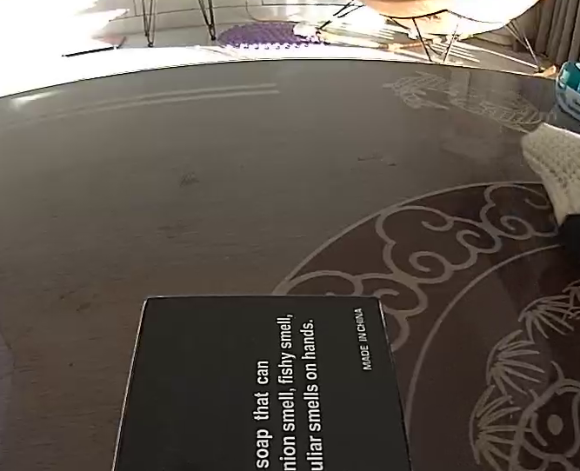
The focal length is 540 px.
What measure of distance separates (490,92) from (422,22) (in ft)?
4.68

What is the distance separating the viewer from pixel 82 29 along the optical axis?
2385 millimetres

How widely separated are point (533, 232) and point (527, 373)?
8.5 cm

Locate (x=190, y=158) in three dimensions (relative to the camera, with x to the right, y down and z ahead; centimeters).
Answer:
(-4.8, -3.9, 26.2)

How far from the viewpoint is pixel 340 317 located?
122 millimetres

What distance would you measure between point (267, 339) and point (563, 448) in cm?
9.4

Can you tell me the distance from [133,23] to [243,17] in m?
0.52

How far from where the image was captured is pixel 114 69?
2.03 m

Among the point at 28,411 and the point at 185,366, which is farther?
the point at 28,411

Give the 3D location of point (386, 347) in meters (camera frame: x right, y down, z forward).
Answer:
(0.021, 0.024, 0.115)

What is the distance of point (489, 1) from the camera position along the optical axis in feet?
4.92

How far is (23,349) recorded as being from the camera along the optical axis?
6.27 inches

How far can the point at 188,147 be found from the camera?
27.3 centimetres

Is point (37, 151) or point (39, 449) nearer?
point (39, 449)

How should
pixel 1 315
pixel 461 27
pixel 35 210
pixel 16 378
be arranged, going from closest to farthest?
1. pixel 16 378
2. pixel 1 315
3. pixel 35 210
4. pixel 461 27

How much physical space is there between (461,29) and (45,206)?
5.637 feet

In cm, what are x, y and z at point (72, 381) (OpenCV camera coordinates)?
(-6.6, 4.2, 14.9)

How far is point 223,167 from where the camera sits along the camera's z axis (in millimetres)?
253

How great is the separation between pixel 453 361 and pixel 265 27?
96.16 inches

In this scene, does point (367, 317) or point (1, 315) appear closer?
point (367, 317)

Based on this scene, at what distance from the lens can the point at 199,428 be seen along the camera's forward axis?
9.7 centimetres

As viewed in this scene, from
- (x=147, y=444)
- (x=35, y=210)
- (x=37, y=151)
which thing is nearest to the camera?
(x=147, y=444)

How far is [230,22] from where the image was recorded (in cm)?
244.2
